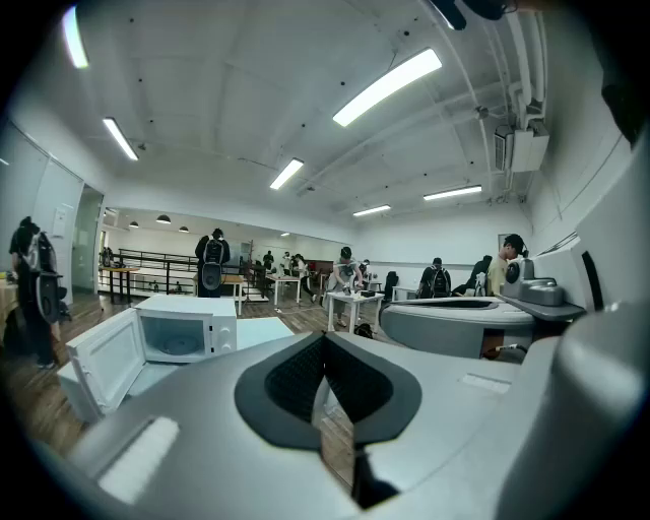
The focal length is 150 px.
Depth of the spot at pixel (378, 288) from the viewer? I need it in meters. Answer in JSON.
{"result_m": 5.043}
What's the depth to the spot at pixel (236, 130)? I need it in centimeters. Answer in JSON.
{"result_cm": 220.5}
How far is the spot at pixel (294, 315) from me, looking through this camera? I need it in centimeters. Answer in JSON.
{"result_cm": 324.9}
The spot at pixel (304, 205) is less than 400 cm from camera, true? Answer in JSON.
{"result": false}
